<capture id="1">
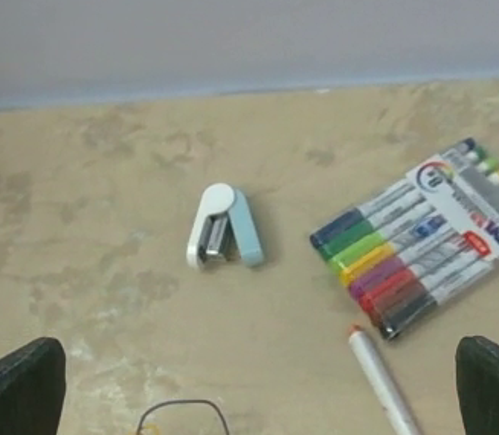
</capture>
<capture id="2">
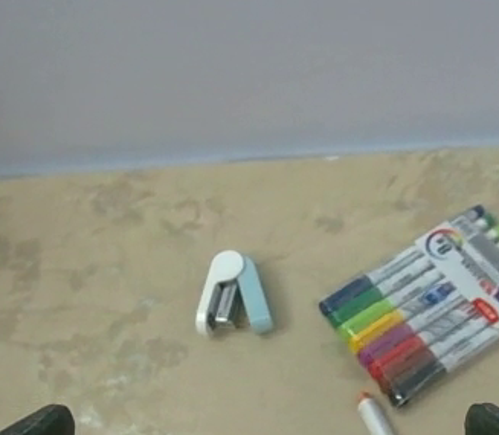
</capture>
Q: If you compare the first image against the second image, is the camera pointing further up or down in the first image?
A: Down.
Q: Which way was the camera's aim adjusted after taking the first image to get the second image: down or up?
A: Up.
